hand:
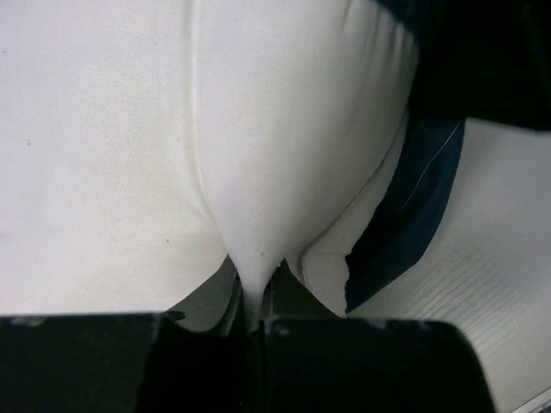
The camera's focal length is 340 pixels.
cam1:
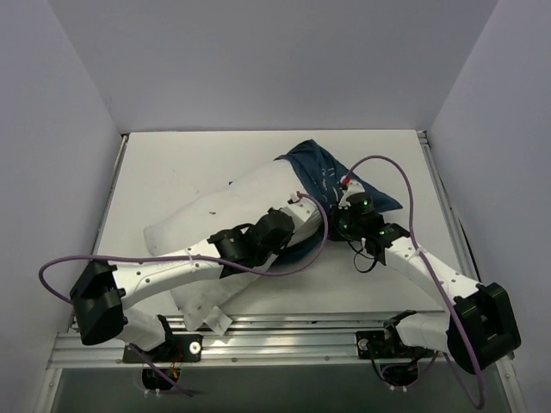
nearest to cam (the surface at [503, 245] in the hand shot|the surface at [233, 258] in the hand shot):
the surface at [233, 258] in the hand shot
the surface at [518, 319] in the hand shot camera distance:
24.0 cm
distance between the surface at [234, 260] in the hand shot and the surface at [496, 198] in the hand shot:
21.5 cm
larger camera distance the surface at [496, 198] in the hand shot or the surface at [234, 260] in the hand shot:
the surface at [496, 198] in the hand shot
